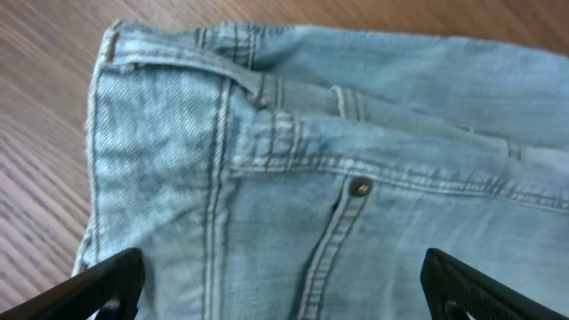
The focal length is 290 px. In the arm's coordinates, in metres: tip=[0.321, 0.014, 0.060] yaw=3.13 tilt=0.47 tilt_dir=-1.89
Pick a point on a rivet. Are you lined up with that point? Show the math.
Rivet: at (361, 186)
Spot straight below the gripper: (263, 218)
Offset right in the image ~ 0.056 m
Offset up in the image ~ 0.019 m
Image right, in the arm's axes = (cos(yaw), sin(yaw)) = (cos(3.13), sin(3.13)) = (-1.000, 0.012)
Image up, in the arm's axes = (-sin(yaw), cos(yaw)) = (-0.012, -1.000)
Move = offset right * image right + offset up * image up = 0.056 * (-1.000, 0.012) + 0.019 * (-0.012, -1.000) = (-0.056, -0.018) m
New position = tip + move = (0.321, 0.014) + (-0.056, -0.018) = (0.265, -0.004) m
Distance to move = sqrt((-0.056)**2 + (-0.018)**2) = 0.059 m
Lined up (within 0.02 m)? 0.059 >= 0.02, so no
